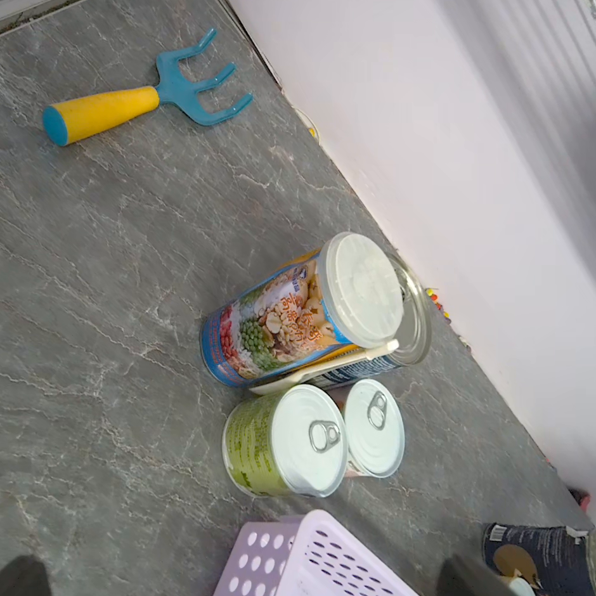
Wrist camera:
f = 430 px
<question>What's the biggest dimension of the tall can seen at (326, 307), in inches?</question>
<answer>5.9 inches</answer>
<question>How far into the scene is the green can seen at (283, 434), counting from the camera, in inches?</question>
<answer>11.7 inches</answer>
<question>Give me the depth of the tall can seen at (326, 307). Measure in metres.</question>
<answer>0.242 metres</answer>
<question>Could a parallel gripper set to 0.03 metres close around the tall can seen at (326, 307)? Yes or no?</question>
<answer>no</answer>
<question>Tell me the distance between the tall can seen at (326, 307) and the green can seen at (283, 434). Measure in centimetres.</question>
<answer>9.8 centimetres</answer>
